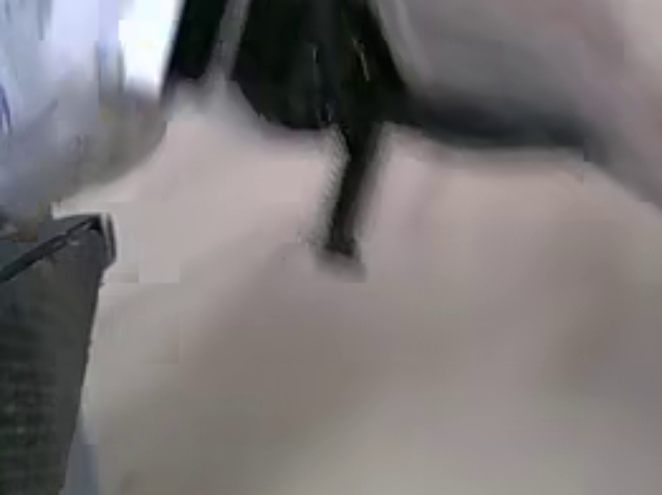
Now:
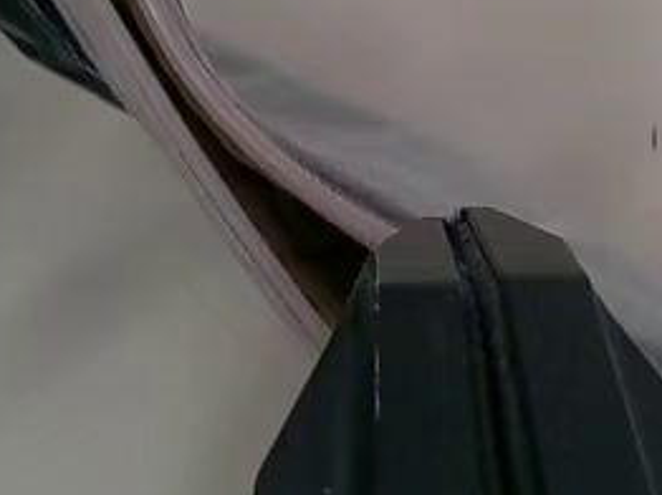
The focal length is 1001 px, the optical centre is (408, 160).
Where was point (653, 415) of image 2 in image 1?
on the gripper
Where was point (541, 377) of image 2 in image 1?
on the gripper
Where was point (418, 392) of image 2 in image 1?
on the gripper
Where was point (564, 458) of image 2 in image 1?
on the gripper
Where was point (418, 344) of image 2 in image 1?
on the gripper
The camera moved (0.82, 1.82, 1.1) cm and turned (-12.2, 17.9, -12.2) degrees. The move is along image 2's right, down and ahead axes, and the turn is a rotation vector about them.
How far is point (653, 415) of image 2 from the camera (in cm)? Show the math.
Match in image 1: it moves with the camera, so can't triangulate
Depth by eye ≈ 6.7 cm
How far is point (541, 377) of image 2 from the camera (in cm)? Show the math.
Match in image 1: it moves with the camera, so can't triangulate
Depth by eye ≈ 6.7 cm
